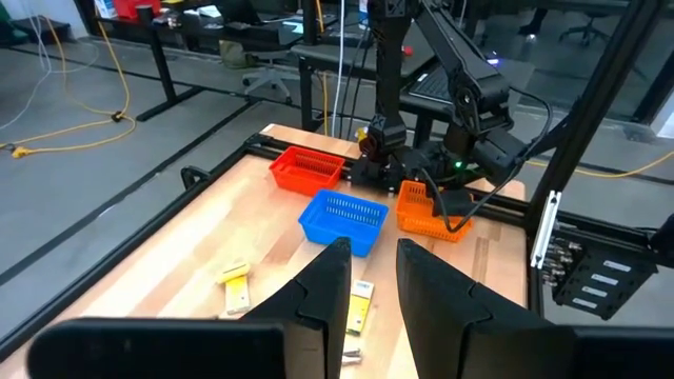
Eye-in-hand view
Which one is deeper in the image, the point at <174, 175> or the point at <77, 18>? the point at <77, 18>
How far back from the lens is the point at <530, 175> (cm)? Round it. 222 centimeters
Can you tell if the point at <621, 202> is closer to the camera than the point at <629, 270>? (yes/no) no
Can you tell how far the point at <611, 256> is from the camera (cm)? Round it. 69 centimeters
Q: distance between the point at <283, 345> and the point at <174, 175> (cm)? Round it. 256 centimeters
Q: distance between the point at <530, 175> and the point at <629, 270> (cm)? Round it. 169 centimeters
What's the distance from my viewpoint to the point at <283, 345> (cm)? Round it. 4 centimeters
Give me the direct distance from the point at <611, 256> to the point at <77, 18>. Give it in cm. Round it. 593 centimeters
